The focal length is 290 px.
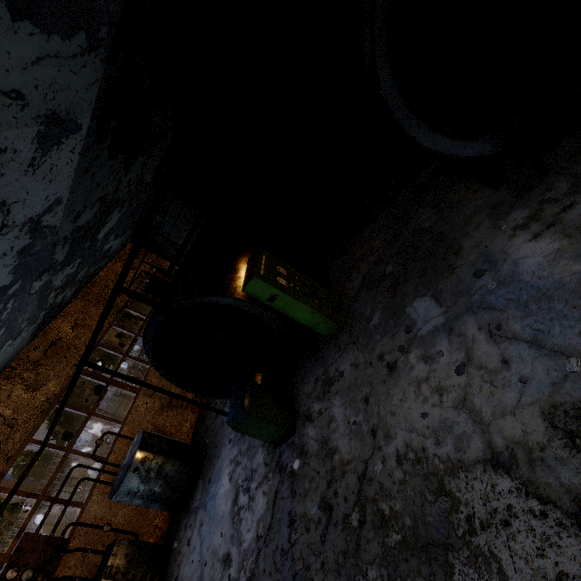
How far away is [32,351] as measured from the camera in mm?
10719

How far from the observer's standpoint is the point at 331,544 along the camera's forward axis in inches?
169

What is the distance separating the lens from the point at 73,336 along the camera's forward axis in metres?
12.0

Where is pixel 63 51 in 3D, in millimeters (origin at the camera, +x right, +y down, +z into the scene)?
(-3669, -3860, 4688)

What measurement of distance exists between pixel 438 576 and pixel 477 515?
2.56 feet

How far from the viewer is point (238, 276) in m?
6.76

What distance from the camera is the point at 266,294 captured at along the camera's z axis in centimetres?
610

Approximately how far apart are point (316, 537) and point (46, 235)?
9.06 m

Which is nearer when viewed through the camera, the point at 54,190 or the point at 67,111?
the point at 67,111

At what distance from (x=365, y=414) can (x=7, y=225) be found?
7.75 meters

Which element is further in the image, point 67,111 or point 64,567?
point 64,567

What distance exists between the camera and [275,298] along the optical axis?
6.16 m

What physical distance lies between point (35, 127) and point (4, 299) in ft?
15.3

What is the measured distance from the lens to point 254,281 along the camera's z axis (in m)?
5.91

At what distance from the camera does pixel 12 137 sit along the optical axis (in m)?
4.68

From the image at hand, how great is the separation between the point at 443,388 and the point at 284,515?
3.84 meters

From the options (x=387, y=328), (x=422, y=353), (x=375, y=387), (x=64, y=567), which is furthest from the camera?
(x=64, y=567)

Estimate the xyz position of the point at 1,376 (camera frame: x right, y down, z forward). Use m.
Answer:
(-9.65, 2.86, 9.70)

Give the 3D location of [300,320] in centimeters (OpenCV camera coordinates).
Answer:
(21, 66, 652)

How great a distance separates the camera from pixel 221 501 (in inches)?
295

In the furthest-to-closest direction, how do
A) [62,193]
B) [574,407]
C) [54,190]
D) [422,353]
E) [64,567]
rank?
[64,567], [62,193], [54,190], [422,353], [574,407]

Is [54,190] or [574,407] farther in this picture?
[54,190]

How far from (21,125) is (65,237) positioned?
4728 mm
